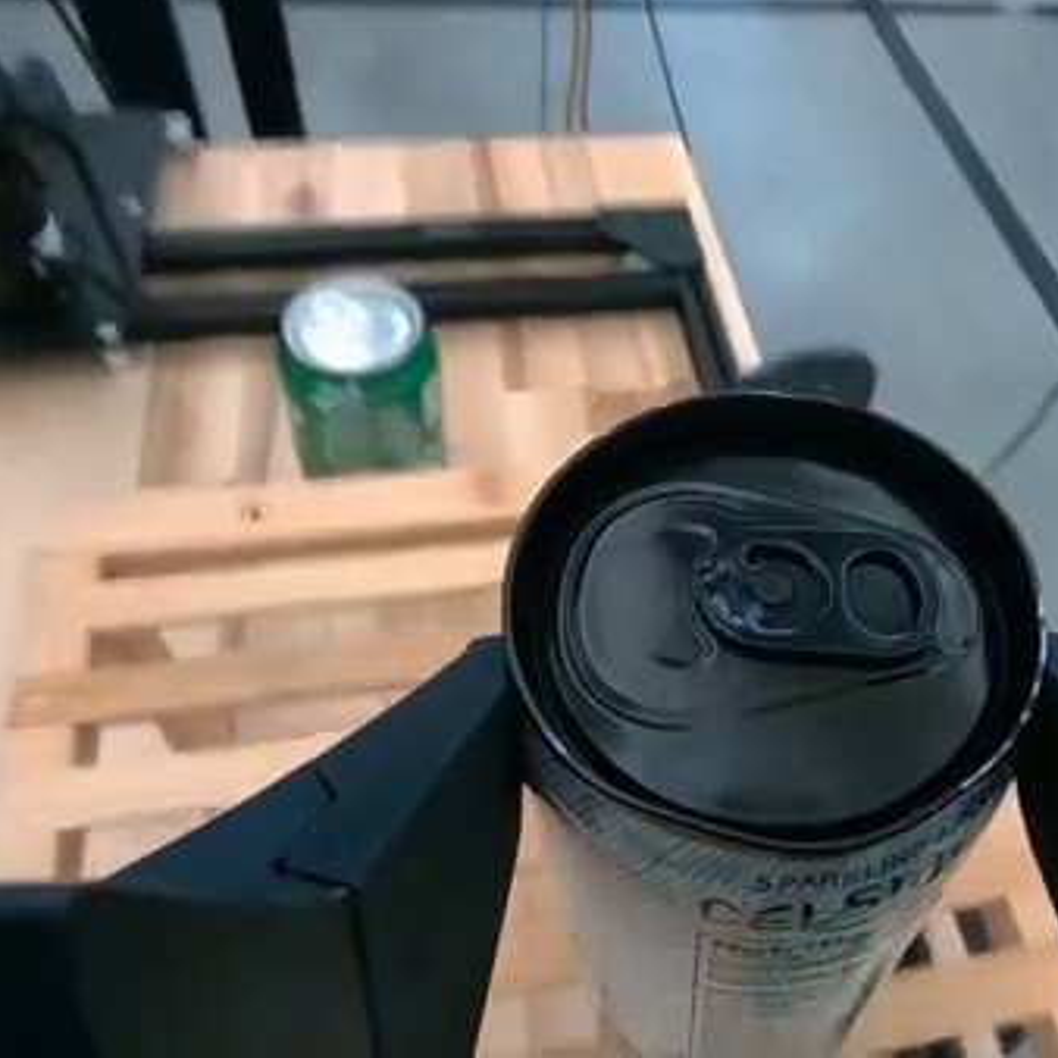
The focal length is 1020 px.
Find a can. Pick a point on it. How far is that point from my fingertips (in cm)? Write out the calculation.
Where the fingertips would meet: at (781, 671), depth ≈ 10.9 cm
Can: at (777, 624), depth ≈ 9.6 cm
Ahead = object depth - fingertip depth = 9.6 - 10.9 = -1.3 cm
Right of the fingertips ≈ -0.2 cm
Down from the fingertips ≈ -0.7 cm
Distance = √(ahead² + right² + down²) = √((-1.3)² + (-0.2)² + (-0.7)²) = 1.5 cm
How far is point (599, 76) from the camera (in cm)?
234.5
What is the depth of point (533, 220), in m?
0.630
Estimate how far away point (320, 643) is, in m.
0.272
